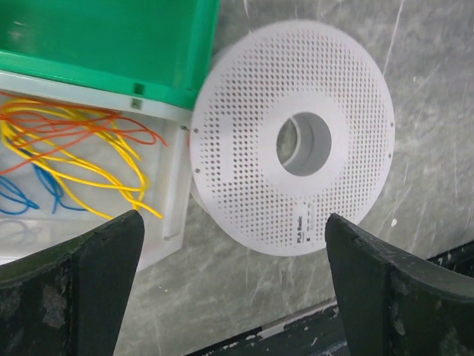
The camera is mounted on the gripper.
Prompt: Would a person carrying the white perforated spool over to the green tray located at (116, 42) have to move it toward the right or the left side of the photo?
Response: left

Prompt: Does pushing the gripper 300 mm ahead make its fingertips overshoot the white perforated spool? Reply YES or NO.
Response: YES

